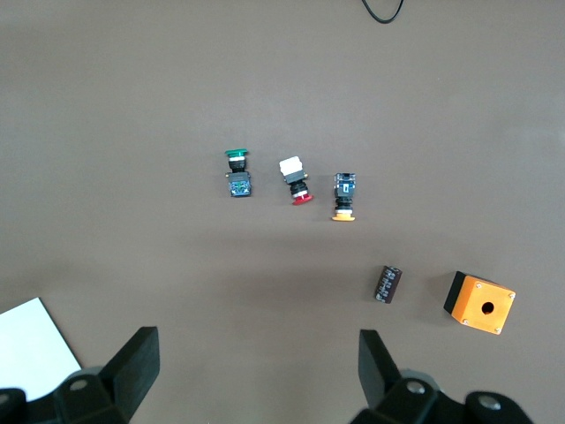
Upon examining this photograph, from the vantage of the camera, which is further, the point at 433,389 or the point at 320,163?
the point at 320,163

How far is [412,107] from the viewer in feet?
1.930

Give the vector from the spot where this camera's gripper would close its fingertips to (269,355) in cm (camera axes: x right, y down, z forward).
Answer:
(-1.7, 20.8, 47.7)

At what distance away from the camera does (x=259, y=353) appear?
2.102 feet

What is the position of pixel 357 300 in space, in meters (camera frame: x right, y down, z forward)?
(0.133, 0.161, 0.629)

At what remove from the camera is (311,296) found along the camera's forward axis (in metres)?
0.628

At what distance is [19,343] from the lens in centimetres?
54.8

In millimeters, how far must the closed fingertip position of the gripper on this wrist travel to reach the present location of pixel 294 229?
451

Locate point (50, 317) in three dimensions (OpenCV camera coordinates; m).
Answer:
(-0.436, 0.194, 0.630)

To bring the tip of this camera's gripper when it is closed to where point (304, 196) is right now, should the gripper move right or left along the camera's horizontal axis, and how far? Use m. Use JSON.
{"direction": "right", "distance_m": 0.044}

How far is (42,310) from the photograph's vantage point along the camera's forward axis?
61.8 cm

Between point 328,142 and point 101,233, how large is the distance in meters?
0.437

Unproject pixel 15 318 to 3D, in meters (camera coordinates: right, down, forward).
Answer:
(-0.445, 0.173, 0.559)

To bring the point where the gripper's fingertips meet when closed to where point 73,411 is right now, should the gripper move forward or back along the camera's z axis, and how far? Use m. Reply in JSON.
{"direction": "back", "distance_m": 0.068}

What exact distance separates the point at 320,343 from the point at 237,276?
20.1 cm

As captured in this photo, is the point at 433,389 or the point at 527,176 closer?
the point at 433,389

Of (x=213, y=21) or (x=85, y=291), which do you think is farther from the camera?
(x=85, y=291)

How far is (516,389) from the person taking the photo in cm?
64.9

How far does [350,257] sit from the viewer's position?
619 mm

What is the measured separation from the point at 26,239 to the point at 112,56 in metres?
0.362

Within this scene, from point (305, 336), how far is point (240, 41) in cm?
53.5

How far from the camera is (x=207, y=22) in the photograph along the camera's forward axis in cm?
57.2

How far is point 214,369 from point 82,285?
29.0 centimetres

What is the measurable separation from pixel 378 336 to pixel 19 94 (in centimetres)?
71.5

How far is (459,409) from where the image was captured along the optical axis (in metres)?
0.101
